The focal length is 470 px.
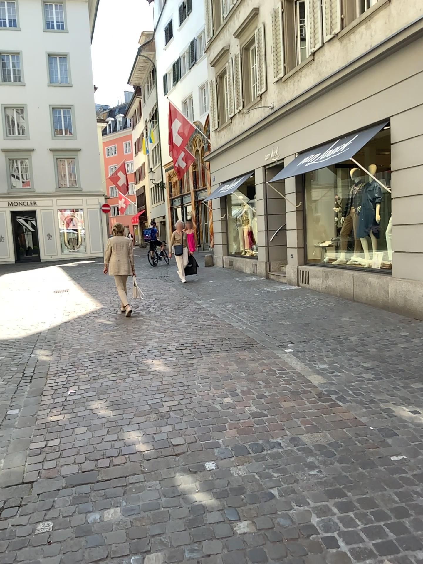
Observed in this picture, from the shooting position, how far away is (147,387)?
4.39 meters

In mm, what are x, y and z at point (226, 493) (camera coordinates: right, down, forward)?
(82, 1200, 2648)

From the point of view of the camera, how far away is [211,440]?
3.29 metres

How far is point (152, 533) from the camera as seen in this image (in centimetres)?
235

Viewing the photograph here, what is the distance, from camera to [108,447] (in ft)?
10.8

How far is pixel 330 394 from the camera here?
409cm

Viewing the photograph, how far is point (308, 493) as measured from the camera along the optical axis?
261 centimetres

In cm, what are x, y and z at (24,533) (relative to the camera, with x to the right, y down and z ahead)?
(-96, 129, 241)

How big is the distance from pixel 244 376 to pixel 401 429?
5.25 ft

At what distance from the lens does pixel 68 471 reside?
3.01 m

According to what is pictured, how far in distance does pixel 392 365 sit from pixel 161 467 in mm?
2851

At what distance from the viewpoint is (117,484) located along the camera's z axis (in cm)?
282

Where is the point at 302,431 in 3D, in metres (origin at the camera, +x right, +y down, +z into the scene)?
(0.64, 1.09, 3.37)

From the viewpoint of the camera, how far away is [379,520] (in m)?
2.36
